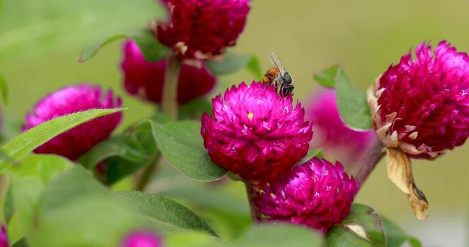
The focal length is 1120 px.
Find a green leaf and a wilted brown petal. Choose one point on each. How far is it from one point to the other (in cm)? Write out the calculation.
Green leaf: pixel (167, 211), depth ≈ 20.9 cm
Wilted brown petal: pixel (406, 181), depth ≈ 23.5 cm
Difference across the image ≈ 4.9 cm
Depth difference = 23.5 - 20.9 = 2.6 cm
Straight-line distance = √(difference across the image² + depth difference²) = √(4.9² + 2.6²) = 5.5 cm
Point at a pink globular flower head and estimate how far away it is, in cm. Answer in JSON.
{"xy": [256, 132], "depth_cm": 21.7}
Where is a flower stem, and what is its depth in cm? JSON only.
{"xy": [171, 87], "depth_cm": 27.2}
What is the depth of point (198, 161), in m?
0.226
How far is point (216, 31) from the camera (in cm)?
25.0
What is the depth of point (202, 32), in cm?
25.1
